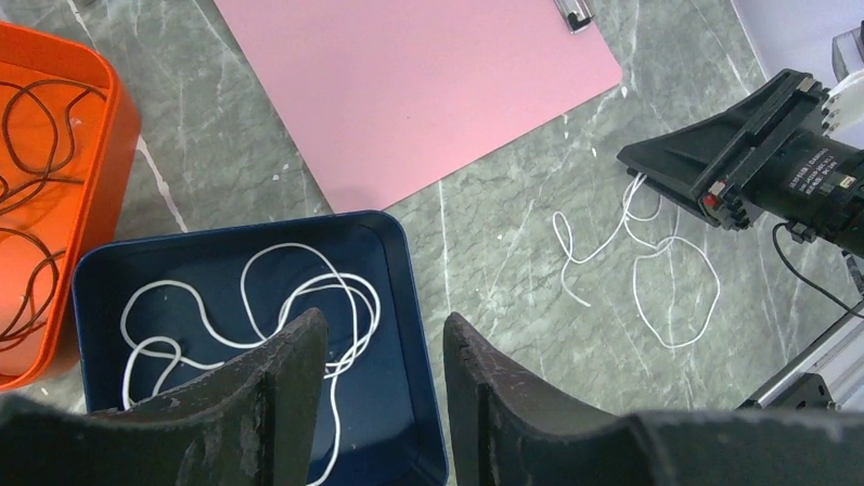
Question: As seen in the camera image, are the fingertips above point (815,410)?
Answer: Yes.

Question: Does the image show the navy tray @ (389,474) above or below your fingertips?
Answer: In the image, the navy tray @ (389,474) is below the fingertips.

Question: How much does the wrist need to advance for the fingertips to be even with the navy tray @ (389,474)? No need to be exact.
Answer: 1 centimeter.

